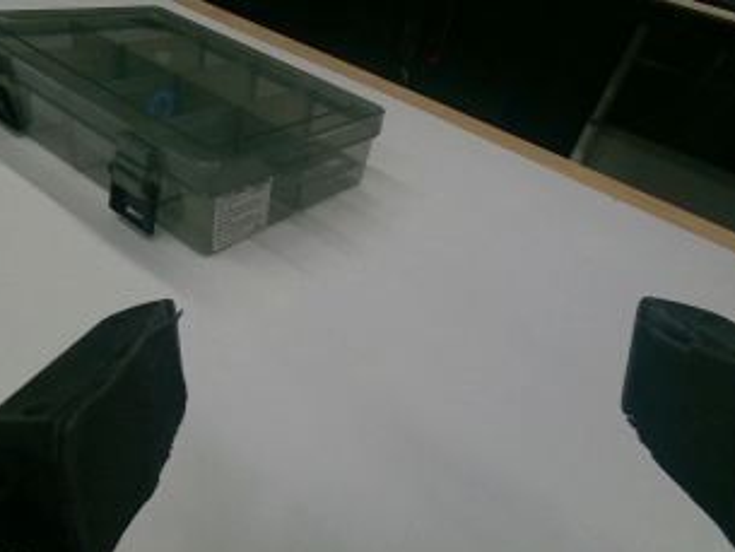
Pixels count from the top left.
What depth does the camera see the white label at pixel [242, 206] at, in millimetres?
233
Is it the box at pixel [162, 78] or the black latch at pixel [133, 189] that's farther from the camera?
box
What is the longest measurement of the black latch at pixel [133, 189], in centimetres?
4.0
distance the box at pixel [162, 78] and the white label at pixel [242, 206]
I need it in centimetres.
10.3
